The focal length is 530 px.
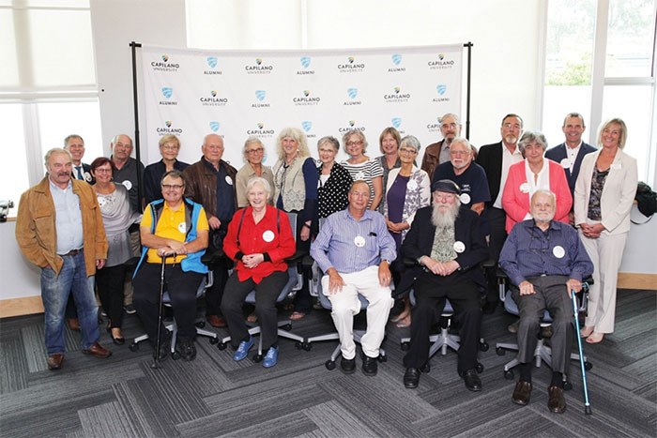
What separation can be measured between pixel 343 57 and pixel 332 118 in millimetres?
584

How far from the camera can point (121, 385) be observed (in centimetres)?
335

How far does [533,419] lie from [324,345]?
1.55 metres

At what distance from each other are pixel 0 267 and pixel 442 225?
3.84 m

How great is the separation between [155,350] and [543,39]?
15.6 ft

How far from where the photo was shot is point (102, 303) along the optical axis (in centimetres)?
417

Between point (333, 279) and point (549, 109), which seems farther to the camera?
point (549, 109)

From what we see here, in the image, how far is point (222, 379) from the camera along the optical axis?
3.42 m

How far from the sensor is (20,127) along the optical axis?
489cm

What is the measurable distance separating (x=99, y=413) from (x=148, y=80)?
2.98 m

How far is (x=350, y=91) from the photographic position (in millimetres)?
5090

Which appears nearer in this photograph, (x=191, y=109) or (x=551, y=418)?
(x=551, y=418)

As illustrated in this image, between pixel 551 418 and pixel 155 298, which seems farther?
pixel 155 298

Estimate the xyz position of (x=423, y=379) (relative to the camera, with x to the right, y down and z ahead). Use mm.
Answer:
(609, 1025, 3371)

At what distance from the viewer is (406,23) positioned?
5625mm

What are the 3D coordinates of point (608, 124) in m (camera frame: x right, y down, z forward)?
(2.05, -0.69, 3.85)

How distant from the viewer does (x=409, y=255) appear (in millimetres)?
3588

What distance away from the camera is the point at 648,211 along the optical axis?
4965 millimetres

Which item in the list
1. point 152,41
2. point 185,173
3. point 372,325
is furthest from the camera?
point 152,41

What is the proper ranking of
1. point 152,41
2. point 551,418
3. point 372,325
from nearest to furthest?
point 551,418, point 372,325, point 152,41

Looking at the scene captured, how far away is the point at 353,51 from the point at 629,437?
382 centimetres

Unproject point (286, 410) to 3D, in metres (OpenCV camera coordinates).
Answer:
(-0.24, 1.10, 3.04)

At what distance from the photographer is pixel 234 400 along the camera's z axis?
3156 mm
